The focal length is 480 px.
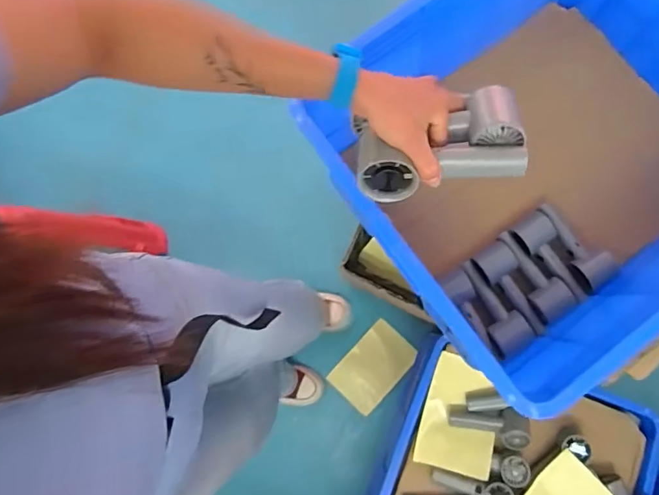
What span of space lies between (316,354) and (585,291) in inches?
31.59

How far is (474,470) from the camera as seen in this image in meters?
0.94

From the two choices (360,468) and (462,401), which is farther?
(360,468)

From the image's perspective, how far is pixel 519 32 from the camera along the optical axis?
77.8cm

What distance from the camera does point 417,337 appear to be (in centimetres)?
129.9

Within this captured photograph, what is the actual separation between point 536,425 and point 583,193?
49.9 cm

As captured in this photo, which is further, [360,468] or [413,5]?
[360,468]

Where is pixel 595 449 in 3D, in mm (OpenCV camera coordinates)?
(520, 390, 926)

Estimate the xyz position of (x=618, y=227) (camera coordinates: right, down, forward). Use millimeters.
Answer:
(467, -32, 731)

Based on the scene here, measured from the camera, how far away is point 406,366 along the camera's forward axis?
51.12 inches

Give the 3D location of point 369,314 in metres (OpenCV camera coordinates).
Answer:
(0.114, 0.176, 1.331)

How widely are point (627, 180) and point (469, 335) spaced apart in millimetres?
393

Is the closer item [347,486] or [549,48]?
[549,48]

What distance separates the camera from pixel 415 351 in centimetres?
129.8

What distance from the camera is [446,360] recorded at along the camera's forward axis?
102.6 centimetres

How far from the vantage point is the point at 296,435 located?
1.39m

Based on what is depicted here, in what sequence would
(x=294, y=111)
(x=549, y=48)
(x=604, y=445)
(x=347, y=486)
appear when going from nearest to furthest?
1. (x=294, y=111)
2. (x=549, y=48)
3. (x=604, y=445)
4. (x=347, y=486)

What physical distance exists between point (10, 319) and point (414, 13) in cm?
56.5

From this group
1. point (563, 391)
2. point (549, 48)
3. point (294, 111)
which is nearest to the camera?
point (563, 391)

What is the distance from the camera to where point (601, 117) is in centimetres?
70.0

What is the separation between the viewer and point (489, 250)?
76.7 cm

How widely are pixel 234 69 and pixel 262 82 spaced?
0.03m

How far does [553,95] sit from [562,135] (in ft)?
0.22
